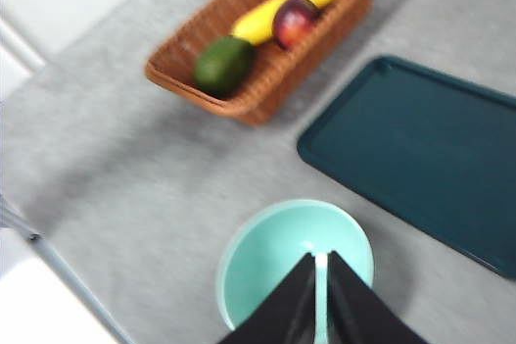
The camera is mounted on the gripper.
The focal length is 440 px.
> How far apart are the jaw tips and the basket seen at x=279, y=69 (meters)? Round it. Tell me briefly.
Around 0.36 m to the basket.
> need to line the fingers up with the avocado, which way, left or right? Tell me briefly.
Left!
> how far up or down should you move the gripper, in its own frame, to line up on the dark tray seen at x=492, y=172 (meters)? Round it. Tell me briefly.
The gripper should go 0.08 m down.
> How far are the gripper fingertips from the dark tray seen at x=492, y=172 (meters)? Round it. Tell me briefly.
It's 0.31 m.
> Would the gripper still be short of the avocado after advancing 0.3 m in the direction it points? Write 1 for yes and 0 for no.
1
